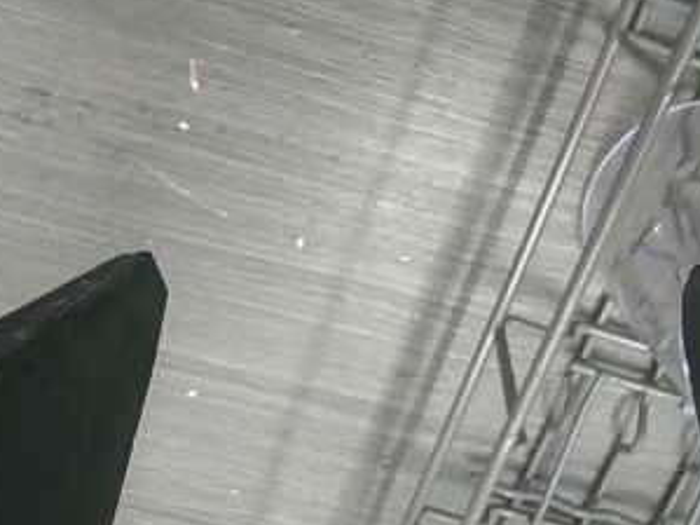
Subtracting the depth of the surface at (591, 1) from that of the surface at (682, 451) gives seven centimetres.
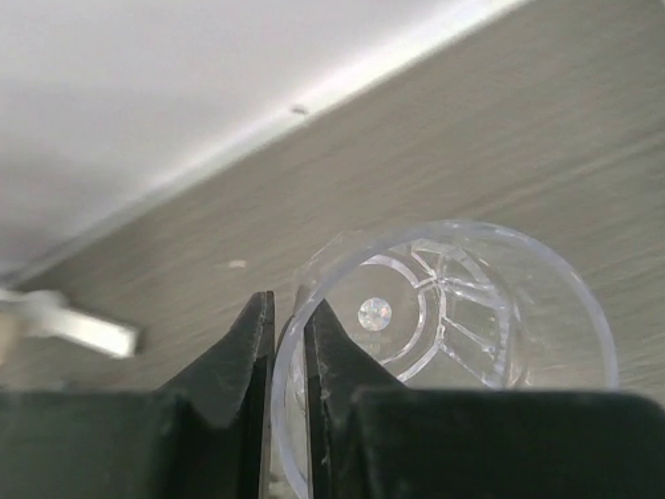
Subtracting the depth of the surface at (255, 357) from that of the surface at (274, 63) gives thirty-five centimetres.
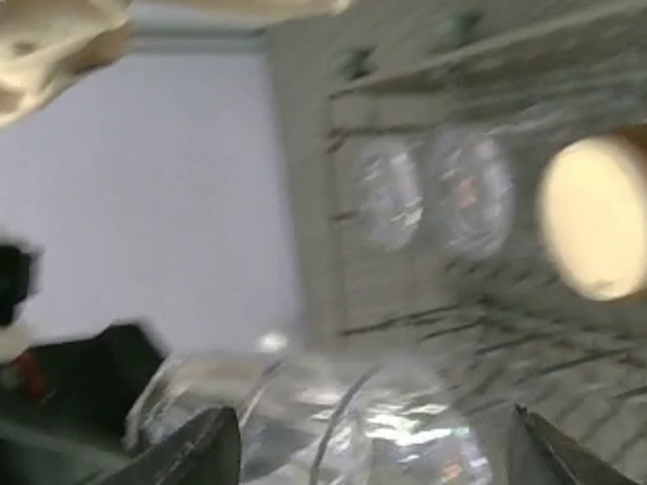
Subtracting the depth of the surface at (502, 477) from that of the surface at (210, 139) gives forty-two centimetres.
